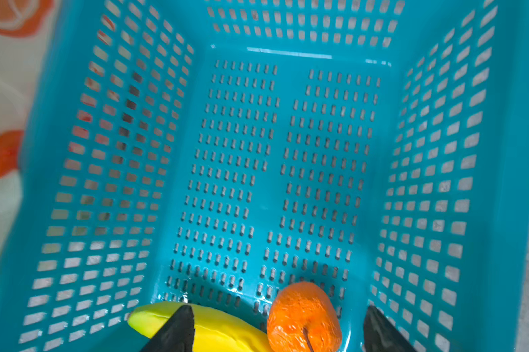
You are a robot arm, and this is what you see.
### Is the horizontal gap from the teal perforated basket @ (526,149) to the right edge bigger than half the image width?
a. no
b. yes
a

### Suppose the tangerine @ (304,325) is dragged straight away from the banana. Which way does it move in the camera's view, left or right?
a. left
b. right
b

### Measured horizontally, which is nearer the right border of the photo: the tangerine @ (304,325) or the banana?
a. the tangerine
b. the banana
a

